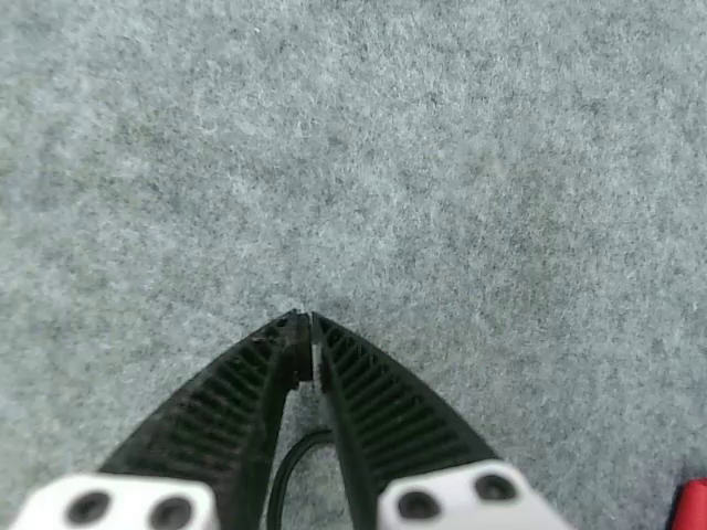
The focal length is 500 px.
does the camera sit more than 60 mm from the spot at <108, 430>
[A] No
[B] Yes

B

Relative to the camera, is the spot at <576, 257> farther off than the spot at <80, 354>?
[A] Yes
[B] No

A

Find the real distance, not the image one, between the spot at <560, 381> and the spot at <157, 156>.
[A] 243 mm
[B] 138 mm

B

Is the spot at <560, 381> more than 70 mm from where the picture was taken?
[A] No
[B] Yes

B

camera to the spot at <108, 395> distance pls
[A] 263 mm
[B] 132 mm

B

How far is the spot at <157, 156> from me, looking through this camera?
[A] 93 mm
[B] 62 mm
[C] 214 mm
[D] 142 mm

D

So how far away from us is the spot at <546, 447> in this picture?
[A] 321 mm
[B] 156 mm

B

